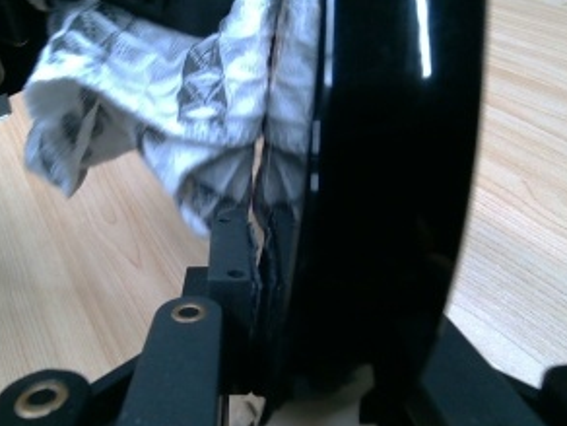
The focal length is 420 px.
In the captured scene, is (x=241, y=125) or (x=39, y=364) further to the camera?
(x=39, y=364)

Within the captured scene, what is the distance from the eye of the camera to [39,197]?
12.70 inches

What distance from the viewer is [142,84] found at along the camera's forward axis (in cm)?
10.4

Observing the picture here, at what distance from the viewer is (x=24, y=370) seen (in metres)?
0.227

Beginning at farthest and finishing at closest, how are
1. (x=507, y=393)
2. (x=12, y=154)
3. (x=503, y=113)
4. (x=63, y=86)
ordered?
1. (x=12, y=154)
2. (x=503, y=113)
3. (x=63, y=86)
4. (x=507, y=393)

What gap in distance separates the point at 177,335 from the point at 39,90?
70 mm

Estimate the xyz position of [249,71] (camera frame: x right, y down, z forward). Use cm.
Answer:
(-0.9, -3.6, 10.8)

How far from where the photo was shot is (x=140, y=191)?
315mm

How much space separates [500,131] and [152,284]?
0.872 feet

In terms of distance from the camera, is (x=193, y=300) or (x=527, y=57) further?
(x=527, y=57)

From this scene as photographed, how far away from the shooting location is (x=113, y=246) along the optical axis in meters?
0.283

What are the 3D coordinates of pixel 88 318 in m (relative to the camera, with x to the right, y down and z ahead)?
(-0.120, 0.064, 0.247)

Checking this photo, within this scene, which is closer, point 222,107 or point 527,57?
point 222,107

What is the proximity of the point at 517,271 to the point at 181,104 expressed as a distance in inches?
8.44

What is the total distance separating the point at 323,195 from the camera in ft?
0.158

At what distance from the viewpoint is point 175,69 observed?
0.108 m

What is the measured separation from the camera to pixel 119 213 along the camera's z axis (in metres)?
0.303

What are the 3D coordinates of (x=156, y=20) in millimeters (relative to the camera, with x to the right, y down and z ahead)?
(-34, -51, 108)

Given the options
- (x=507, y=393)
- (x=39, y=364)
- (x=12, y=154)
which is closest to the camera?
(x=507, y=393)

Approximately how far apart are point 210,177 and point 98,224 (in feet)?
0.723

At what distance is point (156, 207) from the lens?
0.304 m

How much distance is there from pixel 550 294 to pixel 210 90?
214mm
